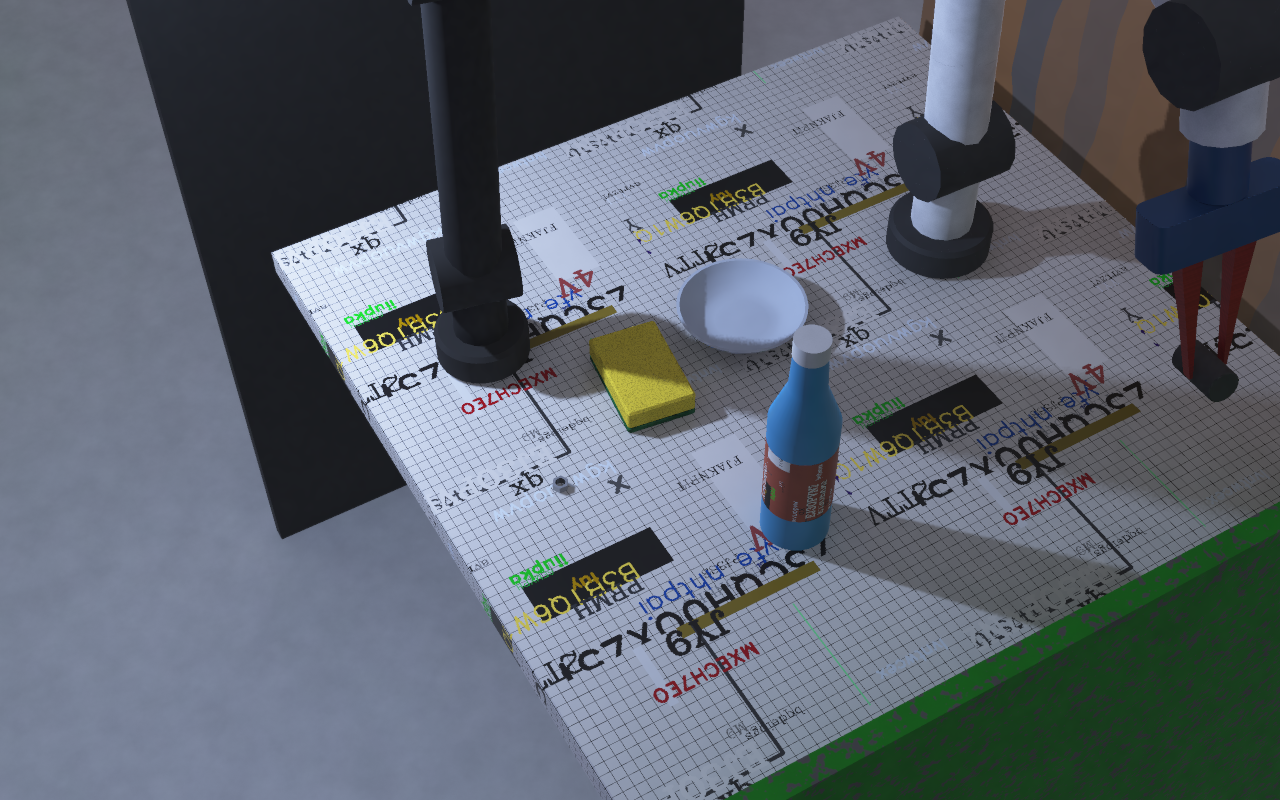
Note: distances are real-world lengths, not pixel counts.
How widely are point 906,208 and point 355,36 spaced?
28.01 inches

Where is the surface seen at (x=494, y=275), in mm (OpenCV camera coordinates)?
(-127, -109, 1485)

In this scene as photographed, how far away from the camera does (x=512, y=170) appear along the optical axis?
69.38 inches

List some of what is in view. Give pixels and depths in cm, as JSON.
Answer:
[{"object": "cylinder", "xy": [1209, 373], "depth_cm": 135.0}, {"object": "sponge", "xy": [642, 376], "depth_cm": 153.7}]

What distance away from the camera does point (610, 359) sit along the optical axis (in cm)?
155.1

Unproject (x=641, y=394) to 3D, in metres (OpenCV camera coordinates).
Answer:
(0.001, -0.005, 1.523)

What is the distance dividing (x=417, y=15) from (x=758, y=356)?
69.7 cm

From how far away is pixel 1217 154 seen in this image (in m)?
1.215

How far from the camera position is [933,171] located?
1.554 metres

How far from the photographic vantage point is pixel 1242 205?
1251 mm

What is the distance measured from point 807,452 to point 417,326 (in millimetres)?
455

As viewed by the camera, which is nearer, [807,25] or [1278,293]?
[1278,293]

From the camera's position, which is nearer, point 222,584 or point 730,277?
point 730,277

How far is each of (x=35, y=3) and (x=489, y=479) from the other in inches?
92.87

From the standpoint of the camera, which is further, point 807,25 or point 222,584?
point 807,25

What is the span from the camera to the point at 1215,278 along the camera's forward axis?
5.539 feet

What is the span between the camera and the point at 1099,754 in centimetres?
135.0

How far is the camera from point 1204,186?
1238 mm
